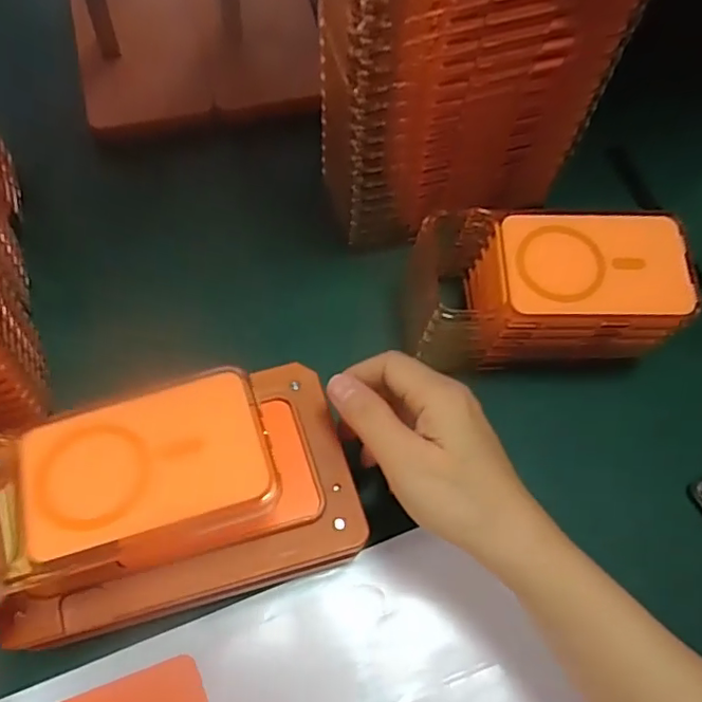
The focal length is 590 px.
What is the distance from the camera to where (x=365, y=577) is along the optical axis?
1.151 feet

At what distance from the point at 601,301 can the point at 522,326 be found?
0.159 feet

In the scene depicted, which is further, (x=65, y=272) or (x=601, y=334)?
(x=65, y=272)

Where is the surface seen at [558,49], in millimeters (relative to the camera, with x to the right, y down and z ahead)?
(109, -153, 375)

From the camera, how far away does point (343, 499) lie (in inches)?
12.23

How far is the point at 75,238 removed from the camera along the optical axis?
53.6 centimetres

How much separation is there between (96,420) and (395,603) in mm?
207

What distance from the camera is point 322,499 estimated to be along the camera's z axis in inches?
12.08

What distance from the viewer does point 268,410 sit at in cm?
32.6

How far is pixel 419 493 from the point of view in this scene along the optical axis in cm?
28.0

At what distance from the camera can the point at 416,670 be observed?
0.327m

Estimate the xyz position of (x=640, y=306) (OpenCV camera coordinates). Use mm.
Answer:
(171, -19, 385)

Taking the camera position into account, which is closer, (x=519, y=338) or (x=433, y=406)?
(x=433, y=406)

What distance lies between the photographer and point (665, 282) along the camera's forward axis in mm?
396

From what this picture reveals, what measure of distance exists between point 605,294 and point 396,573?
0.212 meters

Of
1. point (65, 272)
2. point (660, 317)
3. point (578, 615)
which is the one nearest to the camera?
point (578, 615)

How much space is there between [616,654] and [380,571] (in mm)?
142

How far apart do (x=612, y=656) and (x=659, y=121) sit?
561 millimetres

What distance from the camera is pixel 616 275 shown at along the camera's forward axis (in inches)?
15.62

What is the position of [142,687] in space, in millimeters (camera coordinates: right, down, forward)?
(-123, 199, 304)

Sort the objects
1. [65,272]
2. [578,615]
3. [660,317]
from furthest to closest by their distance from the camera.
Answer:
1. [65,272]
2. [660,317]
3. [578,615]

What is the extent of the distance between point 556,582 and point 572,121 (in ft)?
1.013
